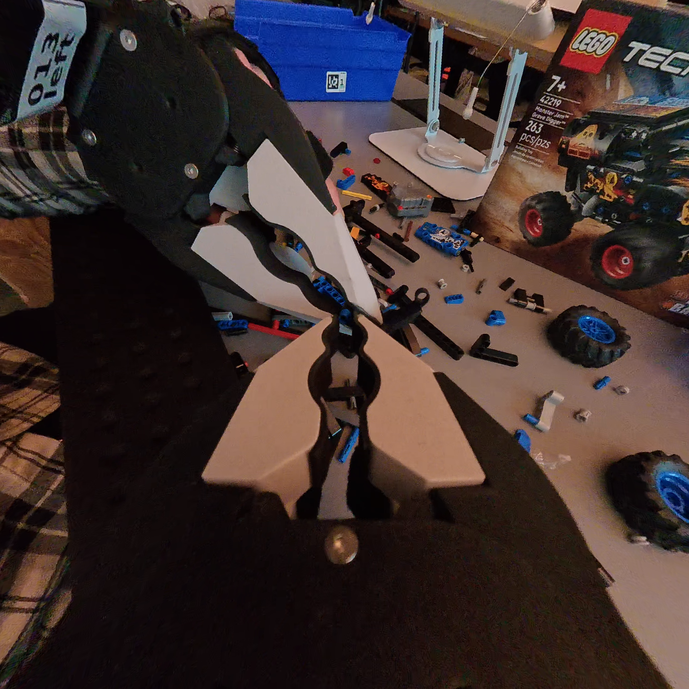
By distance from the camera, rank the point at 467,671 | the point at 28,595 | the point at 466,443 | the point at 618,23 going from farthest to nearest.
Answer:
the point at 618,23 > the point at 28,595 > the point at 466,443 > the point at 467,671

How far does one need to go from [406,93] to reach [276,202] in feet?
2.493

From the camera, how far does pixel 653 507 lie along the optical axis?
168mm

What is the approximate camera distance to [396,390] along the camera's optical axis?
8.7 centimetres

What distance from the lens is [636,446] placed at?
0.216 metres

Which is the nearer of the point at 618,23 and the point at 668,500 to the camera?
the point at 668,500

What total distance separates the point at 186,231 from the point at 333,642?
16.0 cm

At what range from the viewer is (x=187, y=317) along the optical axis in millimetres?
215

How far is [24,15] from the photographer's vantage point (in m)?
0.073

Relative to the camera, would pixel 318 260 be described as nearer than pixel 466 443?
No

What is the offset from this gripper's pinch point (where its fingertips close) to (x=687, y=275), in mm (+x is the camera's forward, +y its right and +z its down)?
(115, 317, -49)

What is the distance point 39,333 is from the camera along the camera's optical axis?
32.5 centimetres

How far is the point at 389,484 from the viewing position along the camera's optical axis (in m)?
0.071

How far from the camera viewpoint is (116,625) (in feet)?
0.133

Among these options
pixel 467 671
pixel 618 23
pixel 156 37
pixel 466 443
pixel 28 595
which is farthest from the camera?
pixel 618 23

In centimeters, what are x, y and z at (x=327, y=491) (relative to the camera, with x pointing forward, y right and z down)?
(17.7, -1.1, 9.0)

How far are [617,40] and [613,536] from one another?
340mm

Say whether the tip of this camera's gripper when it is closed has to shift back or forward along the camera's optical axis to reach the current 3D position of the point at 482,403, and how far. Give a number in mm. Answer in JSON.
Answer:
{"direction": "forward", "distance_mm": 71}

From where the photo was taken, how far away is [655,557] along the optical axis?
174mm

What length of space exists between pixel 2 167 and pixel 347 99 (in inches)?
23.51

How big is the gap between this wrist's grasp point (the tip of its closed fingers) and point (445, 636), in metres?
0.126

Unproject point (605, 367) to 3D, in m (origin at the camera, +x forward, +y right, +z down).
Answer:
(0.257, 0.232, 0.021)

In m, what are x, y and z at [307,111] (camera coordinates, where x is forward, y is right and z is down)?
(0.538, -0.068, -0.434)

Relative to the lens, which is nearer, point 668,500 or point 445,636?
point 445,636

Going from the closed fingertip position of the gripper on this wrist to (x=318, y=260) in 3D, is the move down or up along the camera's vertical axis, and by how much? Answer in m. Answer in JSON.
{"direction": "up", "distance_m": 0.027}

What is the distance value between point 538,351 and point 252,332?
0.252 metres

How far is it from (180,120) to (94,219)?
211mm
